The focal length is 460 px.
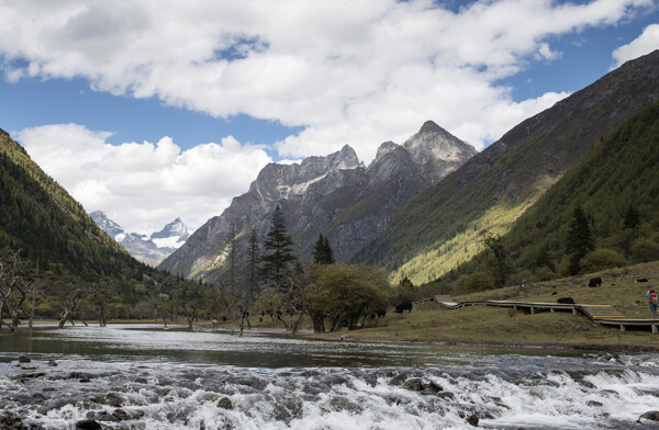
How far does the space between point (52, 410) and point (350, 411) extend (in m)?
12.9

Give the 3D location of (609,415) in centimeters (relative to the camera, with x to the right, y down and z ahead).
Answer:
(1519, 1089, 2489)

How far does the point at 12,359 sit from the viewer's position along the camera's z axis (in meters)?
34.9

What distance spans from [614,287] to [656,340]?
23740 millimetres

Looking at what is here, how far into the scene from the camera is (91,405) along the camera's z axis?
64.2 feet

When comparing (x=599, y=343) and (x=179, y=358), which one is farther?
(x=599, y=343)

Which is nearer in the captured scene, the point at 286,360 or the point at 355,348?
the point at 286,360

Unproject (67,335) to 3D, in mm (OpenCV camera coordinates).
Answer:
(-43814, 20116, 76625)

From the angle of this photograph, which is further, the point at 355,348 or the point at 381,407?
the point at 355,348

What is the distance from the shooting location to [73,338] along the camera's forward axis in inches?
2672

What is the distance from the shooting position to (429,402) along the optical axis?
2419cm

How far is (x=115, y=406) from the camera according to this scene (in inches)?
789

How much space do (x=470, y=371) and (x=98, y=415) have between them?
23.9 meters

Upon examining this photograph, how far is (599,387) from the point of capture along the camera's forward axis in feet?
99.4

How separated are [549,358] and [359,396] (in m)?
25.6

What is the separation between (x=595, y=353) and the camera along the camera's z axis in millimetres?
45875

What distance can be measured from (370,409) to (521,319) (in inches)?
1820

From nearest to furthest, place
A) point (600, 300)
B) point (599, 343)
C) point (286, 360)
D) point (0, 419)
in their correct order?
point (0, 419)
point (286, 360)
point (599, 343)
point (600, 300)

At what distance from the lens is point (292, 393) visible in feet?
80.9

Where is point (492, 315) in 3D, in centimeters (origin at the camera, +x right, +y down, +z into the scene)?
(2494, 1537, 7006)

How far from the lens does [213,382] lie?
26797 mm

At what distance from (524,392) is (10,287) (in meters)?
66.5

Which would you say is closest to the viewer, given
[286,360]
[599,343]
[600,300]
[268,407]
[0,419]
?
[0,419]
